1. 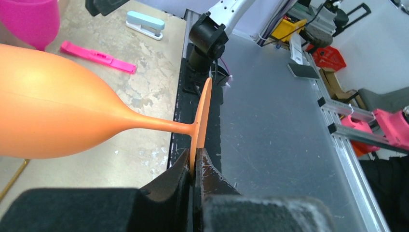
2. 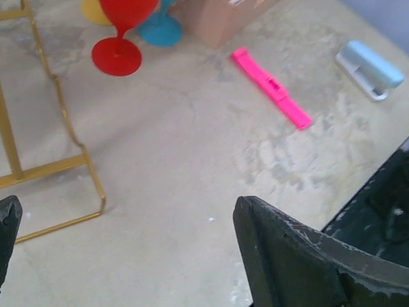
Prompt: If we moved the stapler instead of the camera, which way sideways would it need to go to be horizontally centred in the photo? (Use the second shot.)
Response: Left.

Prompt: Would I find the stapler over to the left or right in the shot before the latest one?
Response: Left.

